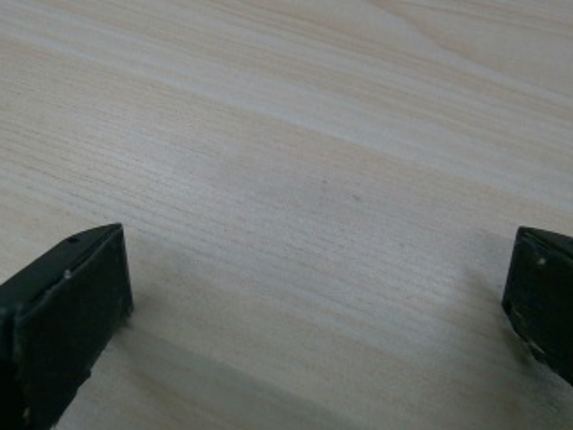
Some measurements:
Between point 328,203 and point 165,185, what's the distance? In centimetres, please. About 4.9cm, straight-line.
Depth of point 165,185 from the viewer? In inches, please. Looks like 4.6in.
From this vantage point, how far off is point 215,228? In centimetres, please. It's about 11.1cm away.
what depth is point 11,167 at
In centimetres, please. Close to 11.8cm.
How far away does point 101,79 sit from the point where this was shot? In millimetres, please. 135mm, roughly.
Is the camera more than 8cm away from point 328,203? yes
